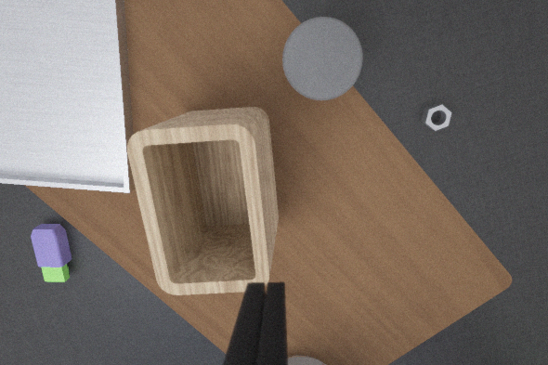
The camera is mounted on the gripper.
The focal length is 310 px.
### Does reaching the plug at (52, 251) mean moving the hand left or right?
left

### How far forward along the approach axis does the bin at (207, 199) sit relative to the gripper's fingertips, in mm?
around 142 millimetres

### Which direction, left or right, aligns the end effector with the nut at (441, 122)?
right

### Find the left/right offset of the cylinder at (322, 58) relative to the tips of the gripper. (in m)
right by 0.025 metres

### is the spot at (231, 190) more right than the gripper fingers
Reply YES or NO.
NO

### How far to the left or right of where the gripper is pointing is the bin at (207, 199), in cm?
left by 5.9 centimetres

